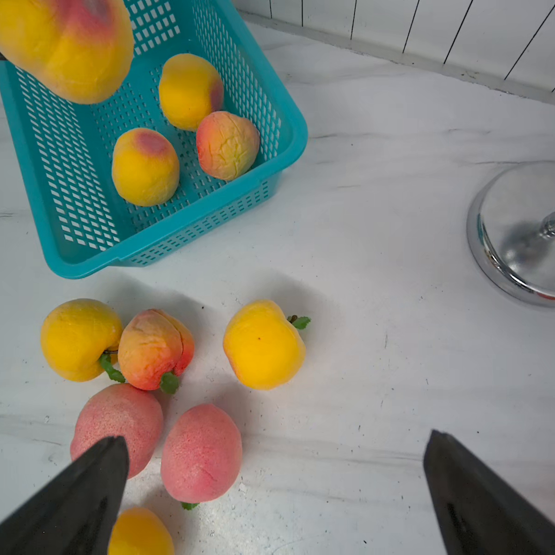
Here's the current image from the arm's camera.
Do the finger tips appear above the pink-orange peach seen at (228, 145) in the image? No.
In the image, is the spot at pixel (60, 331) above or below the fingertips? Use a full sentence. In the image, the spot at pixel (60, 331) is above the fingertips.
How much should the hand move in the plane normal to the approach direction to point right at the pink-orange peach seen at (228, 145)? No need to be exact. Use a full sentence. Getting the TCP in line with the pink-orange peach seen at (228, 145) takes 2 inches left and 2 inches up.
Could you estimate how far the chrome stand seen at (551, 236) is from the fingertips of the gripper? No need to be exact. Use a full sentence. The distance from the fingertips to the chrome stand seen at (551, 236) is 14 inches.
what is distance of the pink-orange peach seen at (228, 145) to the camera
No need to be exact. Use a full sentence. In camera coordinates, the pink-orange peach seen at (228, 145) has a depth of 13 inches.
